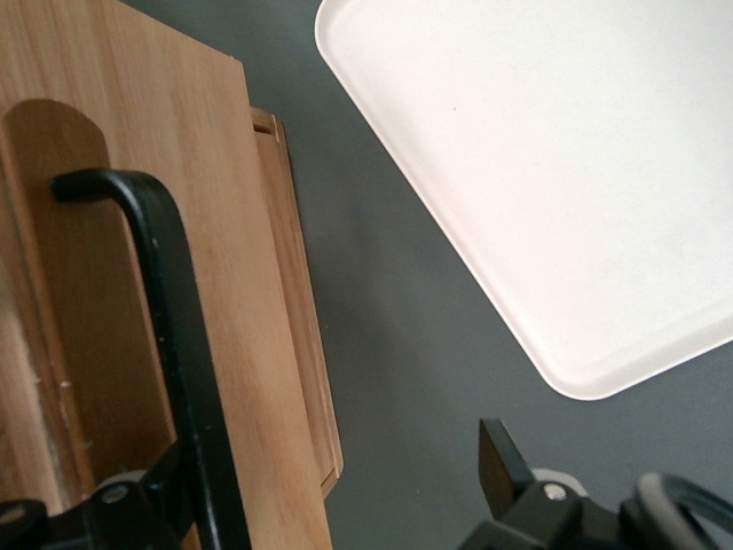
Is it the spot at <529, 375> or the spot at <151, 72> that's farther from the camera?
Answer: spot at <529, 375>
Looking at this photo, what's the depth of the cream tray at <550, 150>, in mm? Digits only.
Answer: 324
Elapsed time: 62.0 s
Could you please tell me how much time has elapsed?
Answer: 62.0 s
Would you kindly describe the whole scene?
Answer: A light wooden object with a curved black handle fills the left side of the view. A white tray with rounded corners lies at the upper right on a plain grey surface. Black gripper parts show along the bottom edge.
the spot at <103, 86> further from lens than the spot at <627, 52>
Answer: No.
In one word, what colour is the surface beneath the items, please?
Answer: Grey
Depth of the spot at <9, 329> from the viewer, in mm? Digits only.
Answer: 115
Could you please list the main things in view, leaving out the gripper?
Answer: A wooden object, a black handle and a white tray
